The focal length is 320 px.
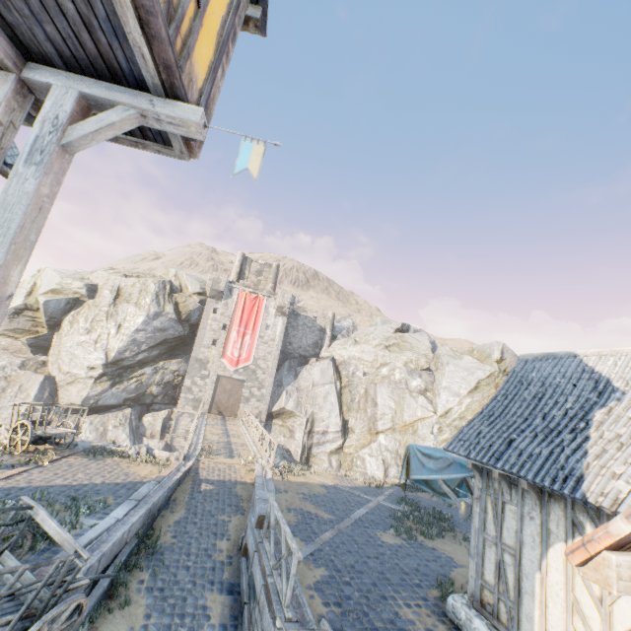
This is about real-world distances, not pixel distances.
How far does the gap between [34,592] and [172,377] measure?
102ft

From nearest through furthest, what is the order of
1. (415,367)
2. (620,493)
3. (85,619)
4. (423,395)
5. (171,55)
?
(171,55) < (620,493) < (85,619) < (423,395) < (415,367)

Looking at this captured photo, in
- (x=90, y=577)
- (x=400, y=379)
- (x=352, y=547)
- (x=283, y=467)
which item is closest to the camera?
(x=90, y=577)

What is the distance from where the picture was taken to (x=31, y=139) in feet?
9.98

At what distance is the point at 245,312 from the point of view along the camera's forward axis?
35.2 metres

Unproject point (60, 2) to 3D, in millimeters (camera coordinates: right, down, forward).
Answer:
(-2125, -2610, 2631)

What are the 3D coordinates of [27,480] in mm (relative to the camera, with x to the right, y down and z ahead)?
(-8841, 5063, 9672)

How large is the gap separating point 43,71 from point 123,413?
109ft

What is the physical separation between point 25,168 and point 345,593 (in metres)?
9.39

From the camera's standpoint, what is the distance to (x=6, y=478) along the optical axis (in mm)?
9539

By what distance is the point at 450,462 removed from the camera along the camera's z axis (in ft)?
29.8

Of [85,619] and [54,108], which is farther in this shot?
[85,619]

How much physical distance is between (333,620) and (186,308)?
110 feet

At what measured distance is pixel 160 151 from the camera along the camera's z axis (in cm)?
418

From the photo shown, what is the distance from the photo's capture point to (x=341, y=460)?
31359mm

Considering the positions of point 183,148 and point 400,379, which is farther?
point 400,379

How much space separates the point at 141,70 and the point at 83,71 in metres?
0.70

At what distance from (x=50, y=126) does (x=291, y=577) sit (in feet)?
25.7

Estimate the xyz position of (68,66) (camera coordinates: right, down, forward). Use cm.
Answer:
(-252, -254, 322)

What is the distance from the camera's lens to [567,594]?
5.33 meters

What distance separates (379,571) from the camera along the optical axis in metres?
8.37

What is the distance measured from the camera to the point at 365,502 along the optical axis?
13.9 m

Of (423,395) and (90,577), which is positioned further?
(423,395)
